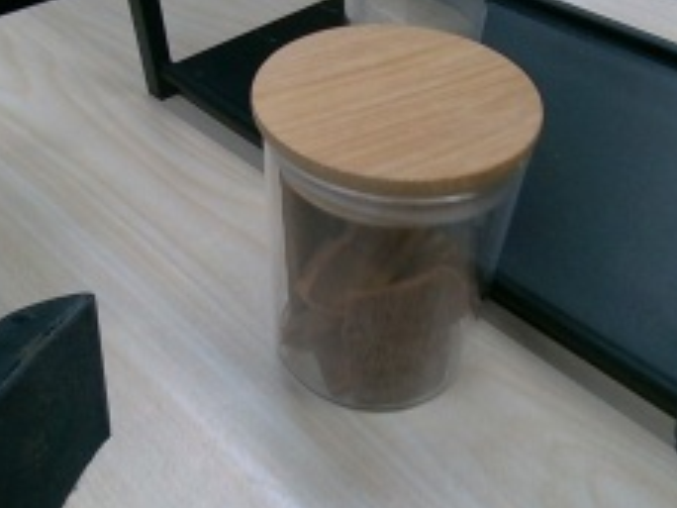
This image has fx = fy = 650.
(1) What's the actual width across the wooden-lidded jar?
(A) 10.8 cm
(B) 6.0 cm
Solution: B
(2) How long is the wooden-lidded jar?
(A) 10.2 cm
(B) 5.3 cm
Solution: A
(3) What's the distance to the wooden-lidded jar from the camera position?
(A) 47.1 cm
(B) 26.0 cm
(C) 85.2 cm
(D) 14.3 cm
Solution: D
